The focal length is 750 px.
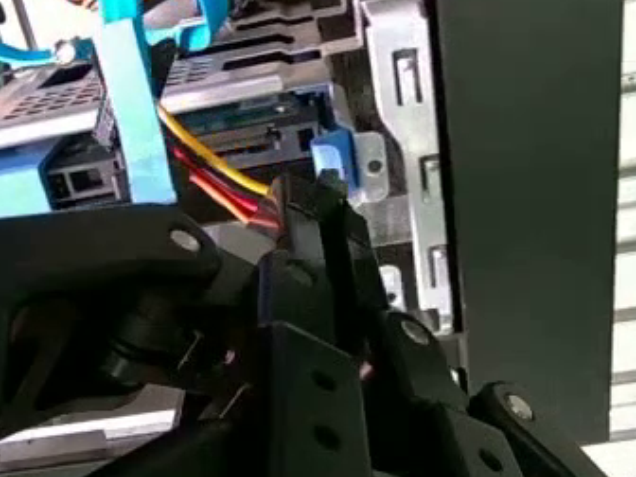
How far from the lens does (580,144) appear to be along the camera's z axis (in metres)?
0.163

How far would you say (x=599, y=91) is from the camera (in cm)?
15.8

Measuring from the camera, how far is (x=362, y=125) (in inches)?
7.07

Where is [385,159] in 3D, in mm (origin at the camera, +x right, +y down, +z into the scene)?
(15, -18, 179)

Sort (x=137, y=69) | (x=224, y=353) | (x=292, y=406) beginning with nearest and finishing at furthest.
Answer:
(x=292, y=406)
(x=224, y=353)
(x=137, y=69)

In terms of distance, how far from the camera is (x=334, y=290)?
0.459 feet

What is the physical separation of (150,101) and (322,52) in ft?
0.266

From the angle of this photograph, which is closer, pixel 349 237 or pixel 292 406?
pixel 292 406

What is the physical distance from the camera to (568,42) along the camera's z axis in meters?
0.154

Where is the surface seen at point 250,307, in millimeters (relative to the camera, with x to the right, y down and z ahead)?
(-10, 11, 114)

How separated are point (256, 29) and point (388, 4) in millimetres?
104

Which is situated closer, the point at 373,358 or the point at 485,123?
the point at 373,358

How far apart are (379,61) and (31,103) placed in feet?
0.345

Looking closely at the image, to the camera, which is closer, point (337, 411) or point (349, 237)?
point (337, 411)

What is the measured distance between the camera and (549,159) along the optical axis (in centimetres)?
16.4

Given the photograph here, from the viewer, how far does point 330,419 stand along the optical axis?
0.087 metres

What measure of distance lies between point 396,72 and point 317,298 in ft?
0.205

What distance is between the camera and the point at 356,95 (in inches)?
7.22

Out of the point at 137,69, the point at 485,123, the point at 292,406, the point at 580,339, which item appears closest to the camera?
the point at 292,406

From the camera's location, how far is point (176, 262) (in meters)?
0.106

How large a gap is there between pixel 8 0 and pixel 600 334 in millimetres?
256

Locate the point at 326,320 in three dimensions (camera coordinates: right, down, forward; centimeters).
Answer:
(0.1, 1.3, 11.5)
